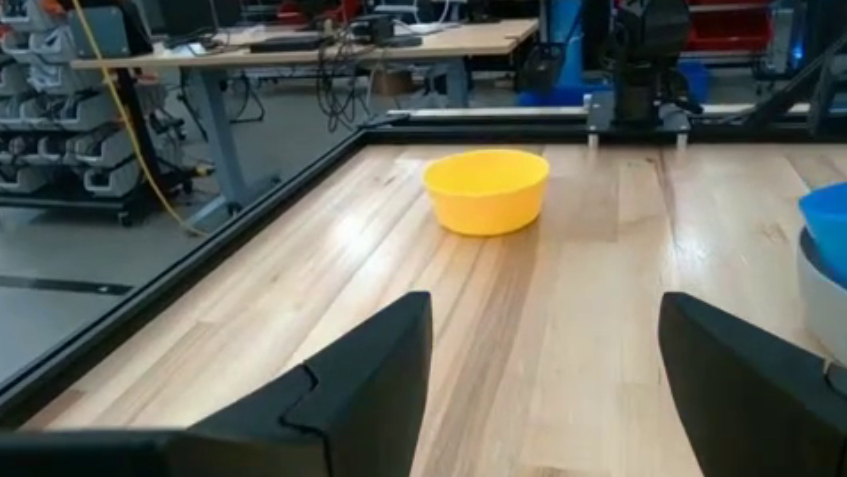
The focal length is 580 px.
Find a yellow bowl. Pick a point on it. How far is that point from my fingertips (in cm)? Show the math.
Where the fingertips would meet: at (551, 323), depth ≈ 11.0 cm
Yellow bowl: at (499, 210), depth ≈ 51.9 cm
Ahead = object depth − fingertip depth = 51.9 − 11.0 = 40.9 cm
Right of the fingertips ≈ -0.9 cm
Down from the fingertips ≈ -3.0 cm
Straight-line distance = √(ahead² + right² + down²) = √(40.9² + (-0.9)² + (-3.0)²) = 41.0 cm
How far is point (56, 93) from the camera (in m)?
2.648
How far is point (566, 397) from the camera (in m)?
0.336
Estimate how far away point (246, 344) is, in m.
0.402
